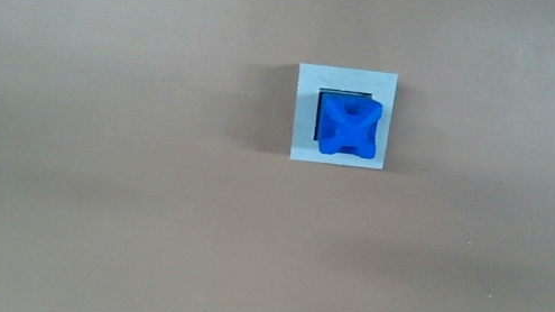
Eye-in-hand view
Ignore everything else; how wide is the blue block seen at (x=349, y=117) in mm? A rough figure will do. 49
Need depth of the blue block seen at (x=349, y=117) from the camera. In mm, please. A rough figure will do. 347
